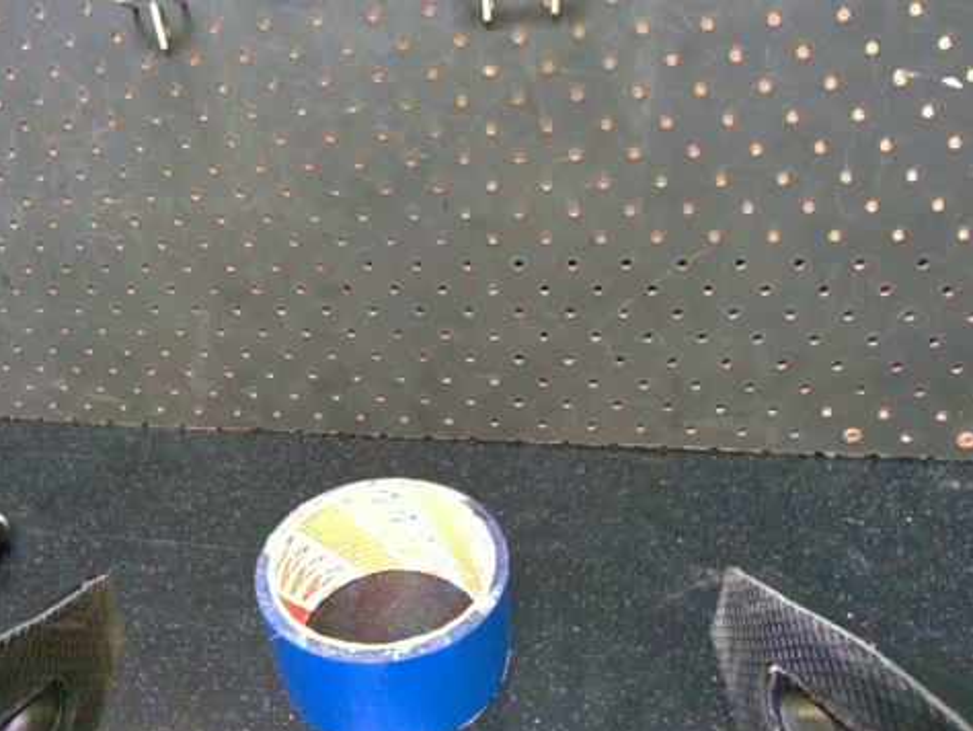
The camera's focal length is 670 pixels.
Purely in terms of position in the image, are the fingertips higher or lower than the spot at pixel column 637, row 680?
higher

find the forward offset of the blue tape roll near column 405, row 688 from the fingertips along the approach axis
around 0.067 meters

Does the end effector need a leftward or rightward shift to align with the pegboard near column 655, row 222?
right

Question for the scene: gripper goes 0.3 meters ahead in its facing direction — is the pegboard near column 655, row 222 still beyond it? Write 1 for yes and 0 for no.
0

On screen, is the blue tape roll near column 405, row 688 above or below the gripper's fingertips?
below

